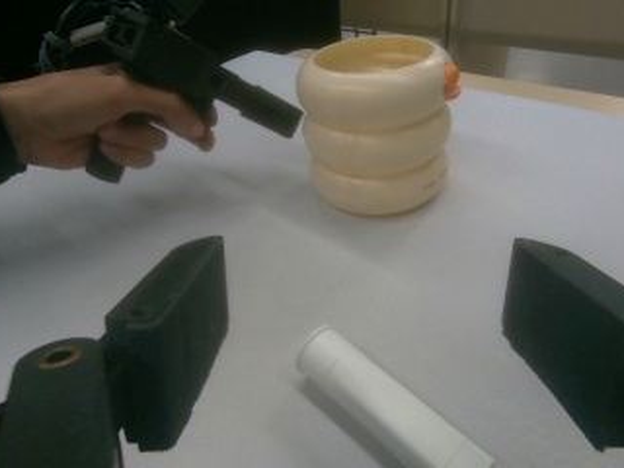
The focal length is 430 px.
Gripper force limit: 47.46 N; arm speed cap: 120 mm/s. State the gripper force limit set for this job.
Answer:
The gripper force limit is 47.46 N.
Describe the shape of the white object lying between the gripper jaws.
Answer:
a slim cylinder
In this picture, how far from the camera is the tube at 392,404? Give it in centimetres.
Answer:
17.1
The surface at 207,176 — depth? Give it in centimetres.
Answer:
36.9
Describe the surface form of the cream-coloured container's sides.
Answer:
stacked, bulging horizontal rings
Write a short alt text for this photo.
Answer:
Gripper jaws over a table with a white tube and a cream container
